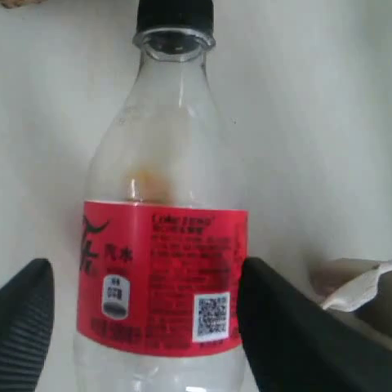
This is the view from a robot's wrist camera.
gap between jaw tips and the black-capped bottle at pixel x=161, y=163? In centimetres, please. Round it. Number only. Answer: 4
